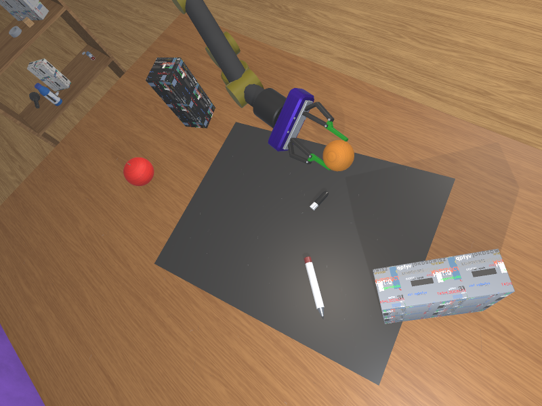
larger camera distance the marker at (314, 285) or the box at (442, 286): marker
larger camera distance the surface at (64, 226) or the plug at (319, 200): surface at (64, 226)
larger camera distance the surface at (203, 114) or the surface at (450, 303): surface at (203, 114)
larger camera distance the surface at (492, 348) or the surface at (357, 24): surface at (357, 24)
